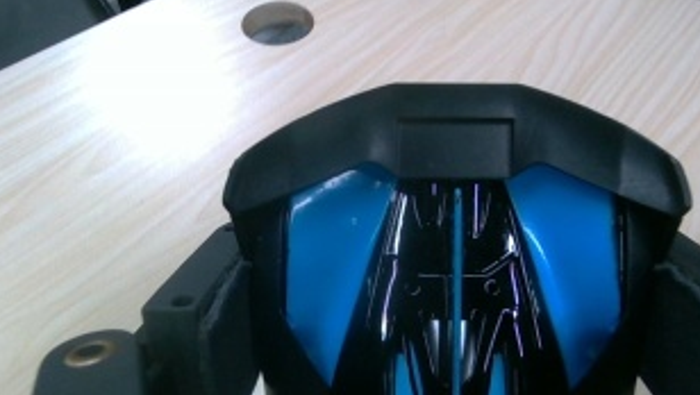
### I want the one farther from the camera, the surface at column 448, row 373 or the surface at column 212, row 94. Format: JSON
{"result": "surface at column 212, row 94"}

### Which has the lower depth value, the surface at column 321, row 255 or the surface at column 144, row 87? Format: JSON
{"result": "surface at column 321, row 255"}

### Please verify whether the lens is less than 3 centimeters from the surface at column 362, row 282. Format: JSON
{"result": false}

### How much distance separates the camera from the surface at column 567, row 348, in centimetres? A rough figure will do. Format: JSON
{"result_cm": 7}

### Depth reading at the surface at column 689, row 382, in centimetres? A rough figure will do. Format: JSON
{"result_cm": 6}

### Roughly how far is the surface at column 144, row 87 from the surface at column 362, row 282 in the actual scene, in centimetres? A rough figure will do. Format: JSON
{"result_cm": 28}

